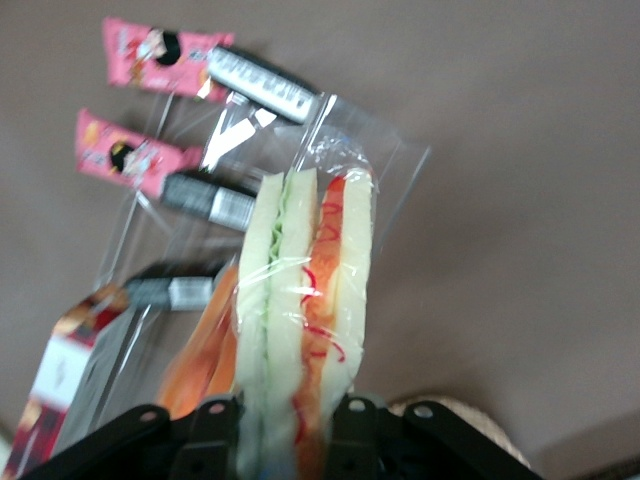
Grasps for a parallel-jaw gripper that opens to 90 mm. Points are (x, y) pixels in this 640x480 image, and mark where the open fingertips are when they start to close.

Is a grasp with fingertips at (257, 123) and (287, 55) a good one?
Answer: Yes

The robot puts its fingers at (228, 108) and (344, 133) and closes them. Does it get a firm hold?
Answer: No

